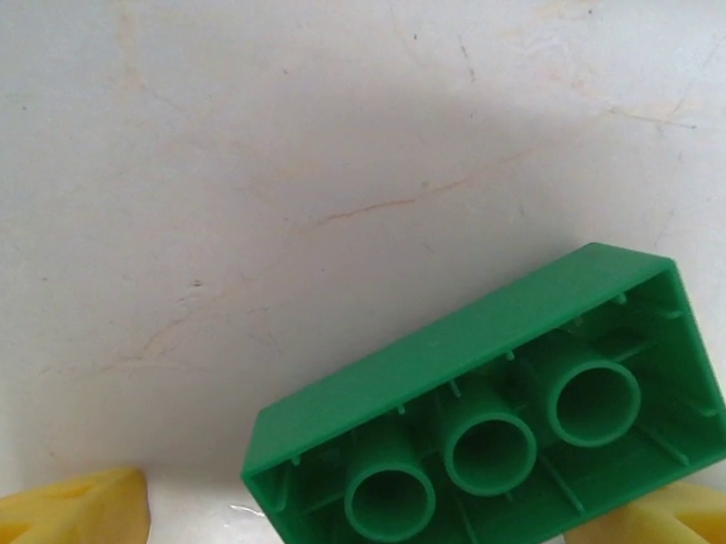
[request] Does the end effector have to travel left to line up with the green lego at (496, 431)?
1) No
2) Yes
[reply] 1)
